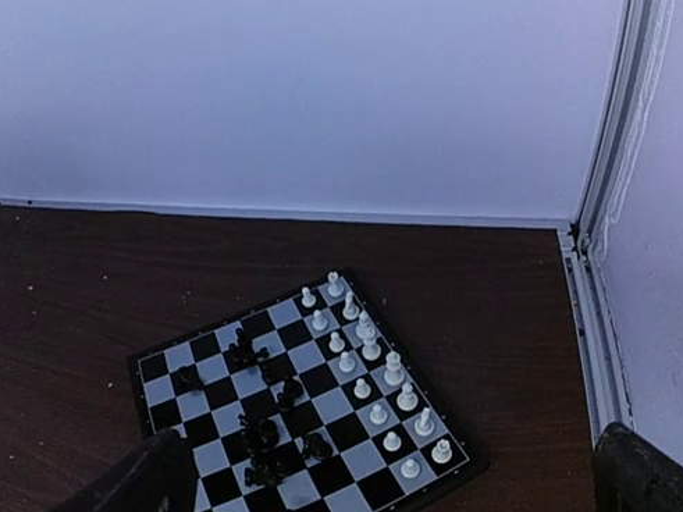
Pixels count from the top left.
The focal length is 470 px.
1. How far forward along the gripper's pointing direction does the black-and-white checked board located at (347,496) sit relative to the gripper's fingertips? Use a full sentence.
Along the gripper's pointing direction, the black-and-white checked board located at (347,496) lies ahead of the fingertips by 16.0 centimeters.
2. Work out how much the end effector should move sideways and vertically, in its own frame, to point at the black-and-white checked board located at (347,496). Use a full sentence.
To center the black-and-white checked board located at (347,496) on the tool axis, the gripper moves 3.4 centimeters to the left and 27.8 centimeters down.
